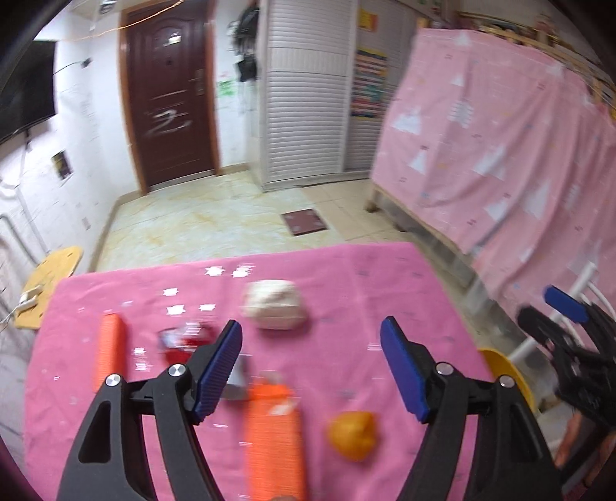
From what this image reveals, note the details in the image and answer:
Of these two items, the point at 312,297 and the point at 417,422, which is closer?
the point at 417,422

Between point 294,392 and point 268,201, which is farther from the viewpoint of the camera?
point 268,201

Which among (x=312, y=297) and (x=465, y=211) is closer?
(x=312, y=297)

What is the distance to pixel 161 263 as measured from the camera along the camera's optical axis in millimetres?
1301

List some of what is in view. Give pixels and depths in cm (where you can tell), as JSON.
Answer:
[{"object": "crumpled white paper ball", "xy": [275, 308], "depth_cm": 20.8}, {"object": "red wrapper", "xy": [185, 339], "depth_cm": 17.0}, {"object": "pink-clothed table", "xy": [385, 292], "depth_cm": 26.3}, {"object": "wooden stool", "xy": [54, 269]}]

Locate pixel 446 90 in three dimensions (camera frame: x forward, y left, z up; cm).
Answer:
(92.0, -79.5, 99.7)

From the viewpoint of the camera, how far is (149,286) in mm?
243

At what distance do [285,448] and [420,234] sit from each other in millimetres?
1567

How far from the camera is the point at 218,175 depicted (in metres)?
2.210

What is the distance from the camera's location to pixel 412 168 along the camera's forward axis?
1.288m

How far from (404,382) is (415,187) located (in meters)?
1.464

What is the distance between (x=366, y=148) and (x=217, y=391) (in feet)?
7.971

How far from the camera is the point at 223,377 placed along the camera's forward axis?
0.083m

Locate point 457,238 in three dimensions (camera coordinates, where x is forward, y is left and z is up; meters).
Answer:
(1.123, -0.823, 0.133)

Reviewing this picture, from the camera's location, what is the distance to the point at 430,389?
0.066 m

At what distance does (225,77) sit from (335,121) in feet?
3.662

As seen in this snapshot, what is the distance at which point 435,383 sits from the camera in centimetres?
6.7

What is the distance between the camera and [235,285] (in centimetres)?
25.8
